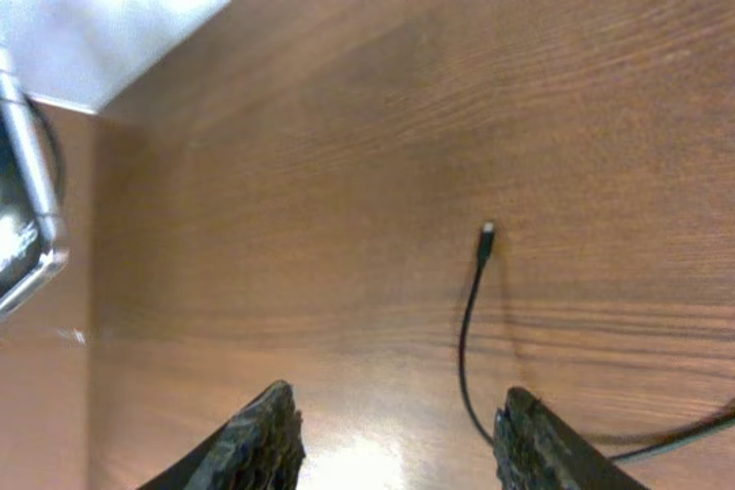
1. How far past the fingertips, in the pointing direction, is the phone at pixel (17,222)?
7.4 cm
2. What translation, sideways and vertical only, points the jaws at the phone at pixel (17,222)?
left by 14.0 cm, then up by 1.2 cm
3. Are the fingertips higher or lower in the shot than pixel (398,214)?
lower
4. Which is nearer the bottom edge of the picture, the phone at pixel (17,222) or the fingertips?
the fingertips
